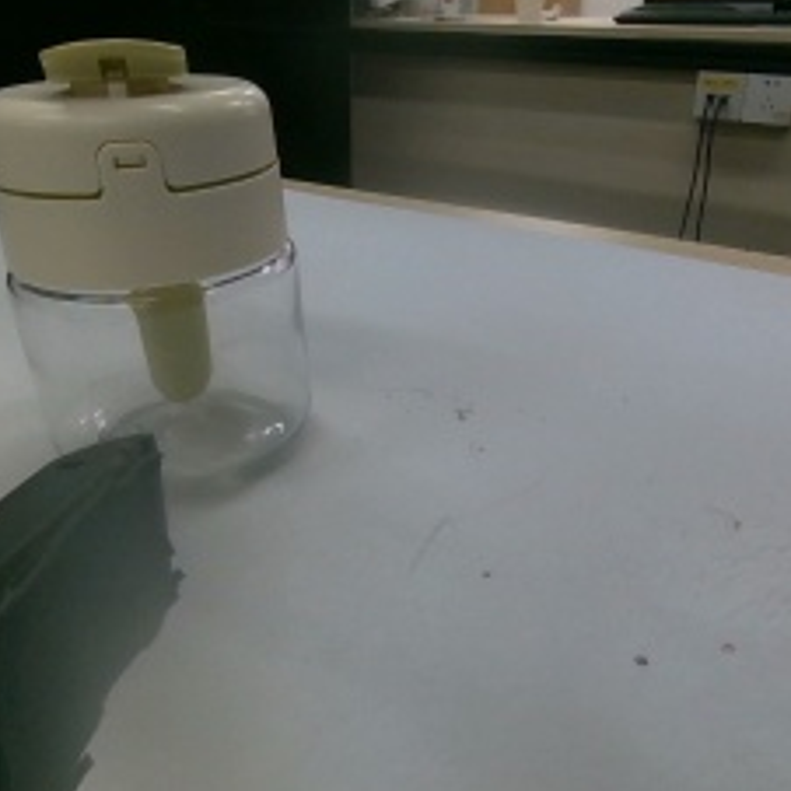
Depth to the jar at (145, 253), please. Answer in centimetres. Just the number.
19.9
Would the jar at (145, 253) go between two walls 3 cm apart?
no
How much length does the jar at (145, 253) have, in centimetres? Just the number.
12.4
